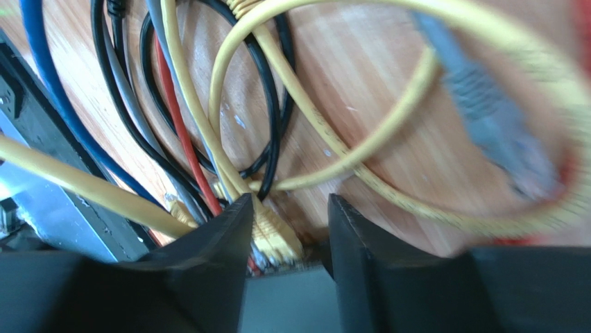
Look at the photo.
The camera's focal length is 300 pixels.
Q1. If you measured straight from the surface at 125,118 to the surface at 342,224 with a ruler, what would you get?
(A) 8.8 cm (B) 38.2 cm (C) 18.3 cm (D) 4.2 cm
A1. C

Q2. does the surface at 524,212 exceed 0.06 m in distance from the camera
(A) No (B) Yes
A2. B

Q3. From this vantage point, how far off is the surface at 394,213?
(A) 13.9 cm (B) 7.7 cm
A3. A

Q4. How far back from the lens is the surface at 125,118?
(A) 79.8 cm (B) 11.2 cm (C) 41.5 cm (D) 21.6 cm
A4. D

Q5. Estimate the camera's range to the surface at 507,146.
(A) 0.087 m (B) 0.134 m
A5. A

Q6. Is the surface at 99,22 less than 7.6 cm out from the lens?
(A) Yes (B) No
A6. B

